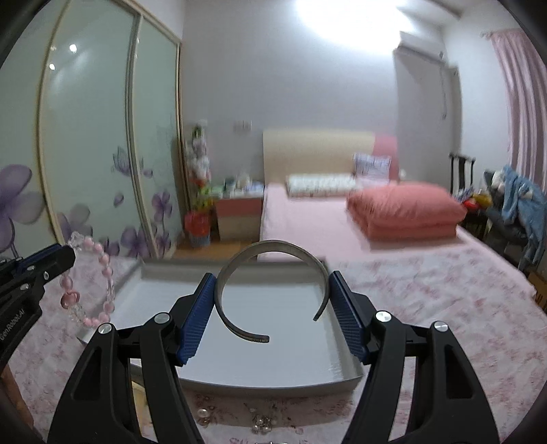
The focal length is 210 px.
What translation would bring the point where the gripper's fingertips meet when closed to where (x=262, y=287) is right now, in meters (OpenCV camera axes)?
(-0.017, 0.061, 0.175)

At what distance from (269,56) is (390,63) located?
140.6 centimetres

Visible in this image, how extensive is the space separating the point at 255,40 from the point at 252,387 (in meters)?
2.541

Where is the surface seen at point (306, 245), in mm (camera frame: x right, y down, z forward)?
(169, 119, 1050)

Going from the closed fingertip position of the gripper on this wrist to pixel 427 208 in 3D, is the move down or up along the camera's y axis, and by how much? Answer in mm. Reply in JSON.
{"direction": "up", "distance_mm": 113}

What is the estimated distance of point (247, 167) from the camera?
211.9 cm

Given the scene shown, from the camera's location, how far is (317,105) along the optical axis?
188.4 centimetres

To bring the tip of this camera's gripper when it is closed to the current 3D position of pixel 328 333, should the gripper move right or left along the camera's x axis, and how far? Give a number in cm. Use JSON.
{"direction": "right", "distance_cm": 6.4}

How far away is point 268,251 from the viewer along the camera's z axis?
13.4 centimetres

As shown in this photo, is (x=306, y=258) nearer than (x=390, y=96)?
Yes

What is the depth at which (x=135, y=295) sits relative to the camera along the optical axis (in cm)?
27.2

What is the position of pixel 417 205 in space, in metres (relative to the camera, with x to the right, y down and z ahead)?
(0.786, -0.092, 0.953)

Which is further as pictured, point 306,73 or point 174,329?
point 306,73

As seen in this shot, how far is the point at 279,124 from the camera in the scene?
1.967 m

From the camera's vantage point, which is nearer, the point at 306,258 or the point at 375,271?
the point at 306,258

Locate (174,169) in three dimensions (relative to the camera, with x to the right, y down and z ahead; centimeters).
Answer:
(-98.8, -53.0, 190.9)

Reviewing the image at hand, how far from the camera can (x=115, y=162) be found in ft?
3.468

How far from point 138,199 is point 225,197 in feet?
2.584

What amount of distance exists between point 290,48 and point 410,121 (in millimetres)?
1583

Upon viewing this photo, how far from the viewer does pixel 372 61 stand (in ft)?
5.419

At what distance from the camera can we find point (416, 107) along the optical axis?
5.940 ft

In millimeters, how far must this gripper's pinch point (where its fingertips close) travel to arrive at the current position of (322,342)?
137

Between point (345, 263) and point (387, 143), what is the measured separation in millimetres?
2137

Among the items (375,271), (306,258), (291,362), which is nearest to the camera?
(306,258)

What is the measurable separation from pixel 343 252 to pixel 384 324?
0.960 meters

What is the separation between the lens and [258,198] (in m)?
1.865

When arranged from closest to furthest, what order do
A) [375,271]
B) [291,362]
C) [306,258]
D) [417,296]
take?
[306,258] < [291,362] < [417,296] < [375,271]
